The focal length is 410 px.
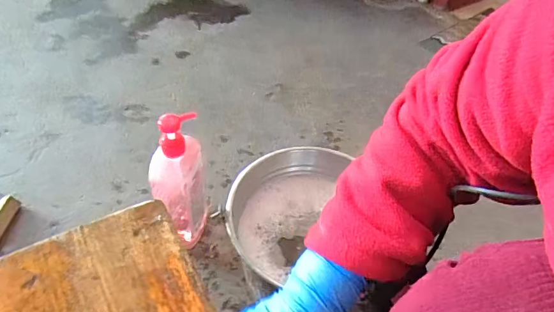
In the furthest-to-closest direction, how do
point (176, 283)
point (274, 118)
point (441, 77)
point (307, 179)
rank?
point (274, 118) → point (307, 179) → point (176, 283) → point (441, 77)

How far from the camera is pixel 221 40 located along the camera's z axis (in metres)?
1.14

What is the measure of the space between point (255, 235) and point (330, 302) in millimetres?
260

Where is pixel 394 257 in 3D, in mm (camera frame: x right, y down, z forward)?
(98, 85, 341)

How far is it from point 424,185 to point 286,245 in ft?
0.94

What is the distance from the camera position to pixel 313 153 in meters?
0.64

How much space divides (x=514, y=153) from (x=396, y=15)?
4.024 ft

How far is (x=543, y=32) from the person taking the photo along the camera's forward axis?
0.642ft

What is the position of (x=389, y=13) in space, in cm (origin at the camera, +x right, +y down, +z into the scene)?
(38.2, -48.4, 139.1)

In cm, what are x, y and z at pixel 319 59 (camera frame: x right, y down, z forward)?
(12.5, -28.4, 120.7)

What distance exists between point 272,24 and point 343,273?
111.3cm

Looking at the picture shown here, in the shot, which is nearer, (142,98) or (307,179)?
(307,179)

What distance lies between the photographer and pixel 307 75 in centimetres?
110.0

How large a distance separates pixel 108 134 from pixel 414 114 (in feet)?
2.34

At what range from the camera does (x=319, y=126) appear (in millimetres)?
968

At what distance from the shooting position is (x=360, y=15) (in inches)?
54.70

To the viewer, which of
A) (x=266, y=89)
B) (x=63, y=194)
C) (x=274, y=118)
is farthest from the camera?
(x=266, y=89)

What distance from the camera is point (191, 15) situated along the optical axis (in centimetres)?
128.1

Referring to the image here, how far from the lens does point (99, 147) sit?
0.86 meters

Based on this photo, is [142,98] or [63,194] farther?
[142,98]

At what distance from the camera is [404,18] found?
4.380 feet

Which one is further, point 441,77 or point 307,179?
point 307,179

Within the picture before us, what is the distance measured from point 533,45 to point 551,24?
0.052ft
